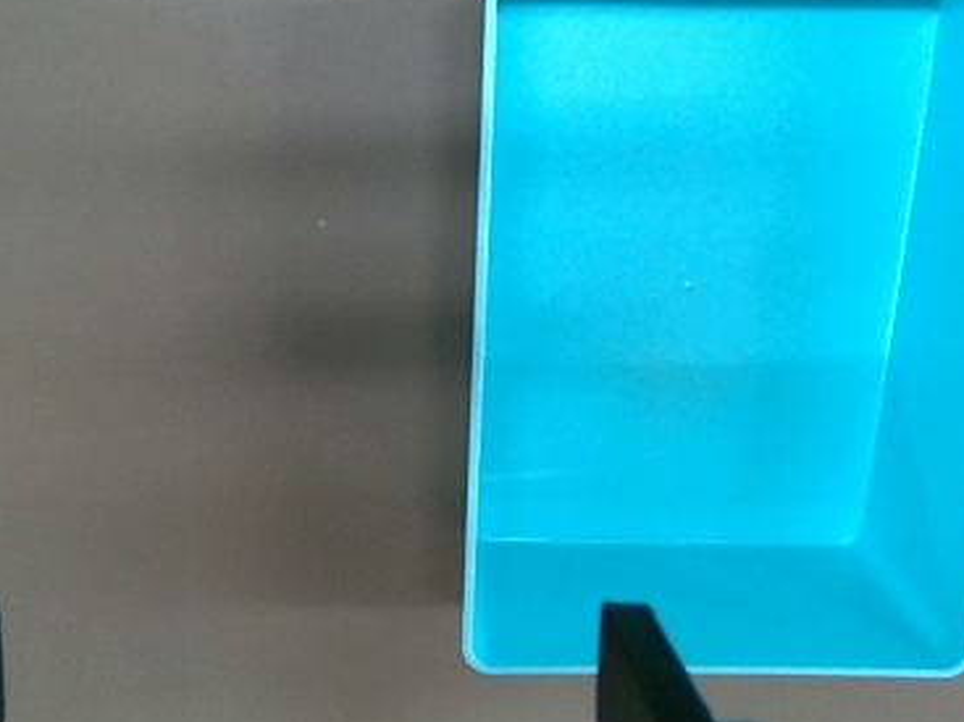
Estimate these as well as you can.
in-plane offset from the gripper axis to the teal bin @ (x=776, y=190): right by 21.7 cm and up by 5.3 cm
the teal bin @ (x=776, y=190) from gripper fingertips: 42.1 cm
